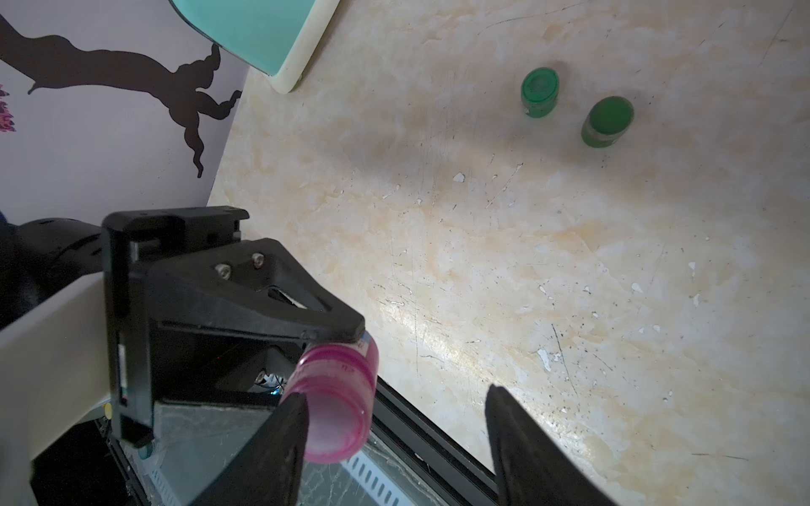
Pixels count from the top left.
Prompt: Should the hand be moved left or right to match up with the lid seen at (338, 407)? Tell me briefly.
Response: To center on the lid seen at (338, 407), the arm must translate left.

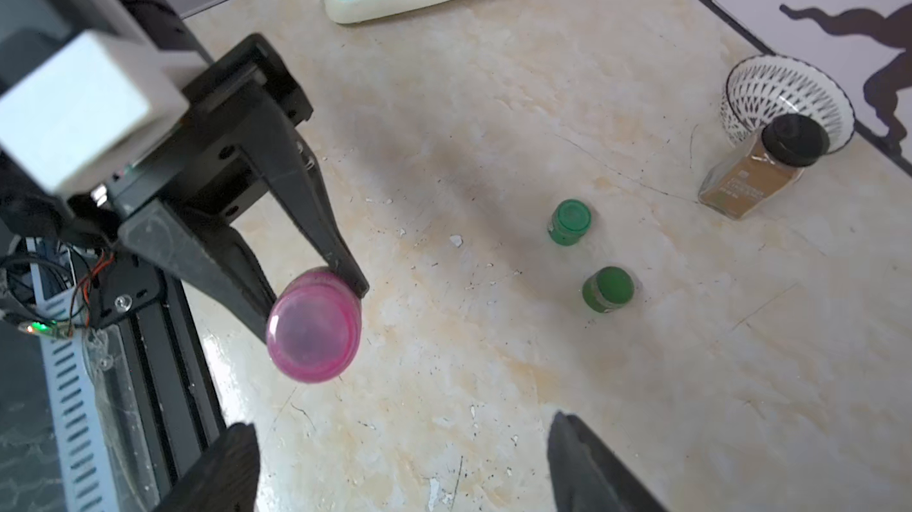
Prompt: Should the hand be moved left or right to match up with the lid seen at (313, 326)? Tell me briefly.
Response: To center on the lid seen at (313, 326), the arm must translate left.

